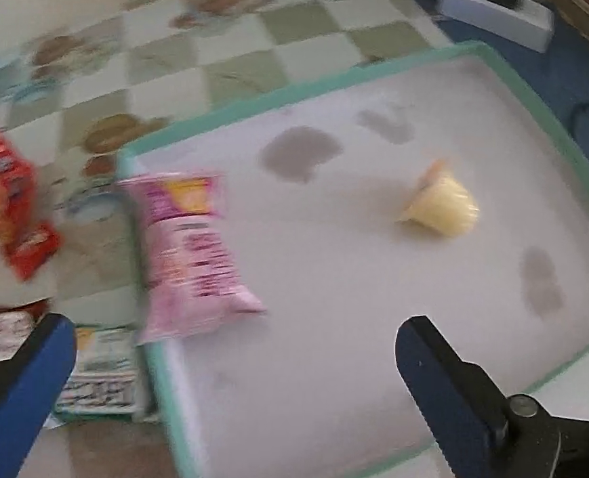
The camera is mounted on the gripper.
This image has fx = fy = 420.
Depth of point <331, 303> from the viewer? Measure in cm.
23.4 centimeters

Where along the depth axis is point <249, 241>, counting from the camera? Measure in cm.
25.3 centimeters

I want the one farther from the camera, point <249, 437> or point <483, 147>.
Point <483, 147>

Tell me how far into the scene point <398, 252> sits, measured from the camera. Measure in cm.
24.6 centimeters

What's the distance to point <2, 200> from the camera position? Measure in cm.
23.4 centimeters

How far back from the lens is point <476, 313>? Measure in cm.
22.6 centimeters

Measure the straight-line distance from point <2, 200> to point <331, 303>. Measure in cm.
22.8 centimeters

